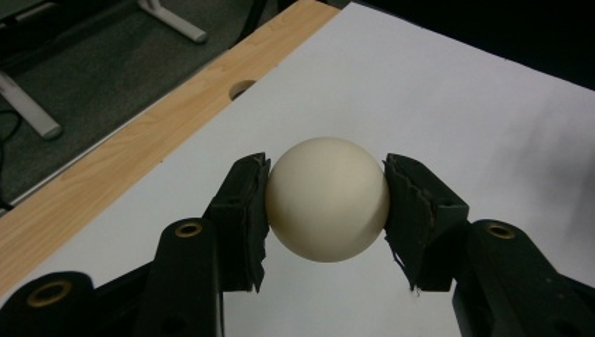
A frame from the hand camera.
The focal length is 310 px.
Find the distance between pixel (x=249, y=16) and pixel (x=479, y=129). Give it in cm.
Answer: Roughly 127.1 cm in a straight line.
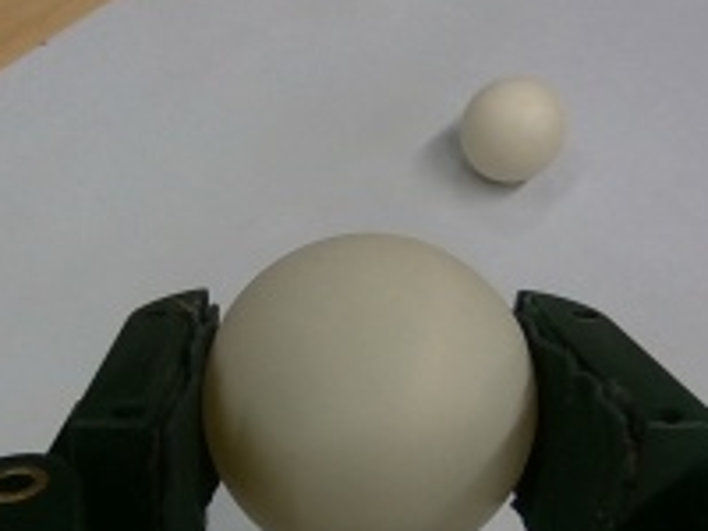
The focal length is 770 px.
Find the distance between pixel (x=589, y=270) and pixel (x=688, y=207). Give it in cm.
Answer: Roughly 5.5 cm in a straight line.
